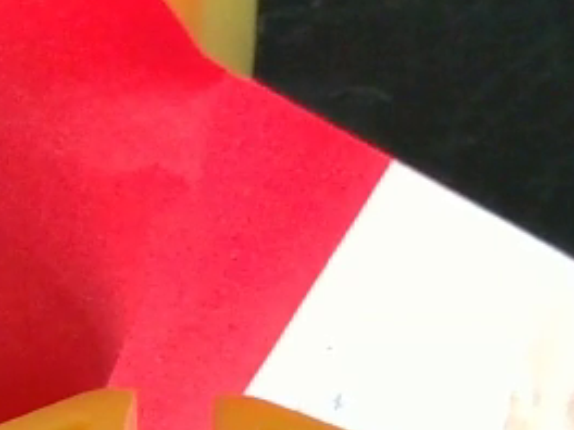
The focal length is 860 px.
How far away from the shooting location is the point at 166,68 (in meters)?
0.111

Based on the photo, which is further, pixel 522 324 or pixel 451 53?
pixel 522 324

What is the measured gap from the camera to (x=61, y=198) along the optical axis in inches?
4.05

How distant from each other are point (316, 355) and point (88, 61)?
0.226ft

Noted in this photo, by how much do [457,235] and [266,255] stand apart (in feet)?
0.190

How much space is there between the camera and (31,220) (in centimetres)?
10.0

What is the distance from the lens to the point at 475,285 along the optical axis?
0.611 ft

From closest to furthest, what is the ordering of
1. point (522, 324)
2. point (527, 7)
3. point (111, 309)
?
point (527, 7), point (111, 309), point (522, 324)

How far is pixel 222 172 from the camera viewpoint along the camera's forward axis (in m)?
0.123

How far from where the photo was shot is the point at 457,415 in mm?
189

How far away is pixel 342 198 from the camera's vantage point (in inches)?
5.64

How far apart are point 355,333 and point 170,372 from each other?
44mm

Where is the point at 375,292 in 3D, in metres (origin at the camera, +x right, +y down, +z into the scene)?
(0.015, 0.013, 0.158)

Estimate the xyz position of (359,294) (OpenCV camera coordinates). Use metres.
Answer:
(0.012, 0.013, 0.155)

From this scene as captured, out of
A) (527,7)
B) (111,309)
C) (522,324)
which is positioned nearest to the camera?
(527,7)

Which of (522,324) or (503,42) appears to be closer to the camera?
(503,42)

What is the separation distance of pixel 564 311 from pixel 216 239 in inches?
4.95

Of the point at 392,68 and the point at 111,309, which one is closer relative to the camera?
the point at 392,68

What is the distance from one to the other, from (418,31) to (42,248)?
0.212ft

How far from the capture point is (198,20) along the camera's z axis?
65 mm

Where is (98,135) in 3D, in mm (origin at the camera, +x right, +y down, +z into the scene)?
(-24, -10, 105)

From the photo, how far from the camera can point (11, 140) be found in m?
0.096
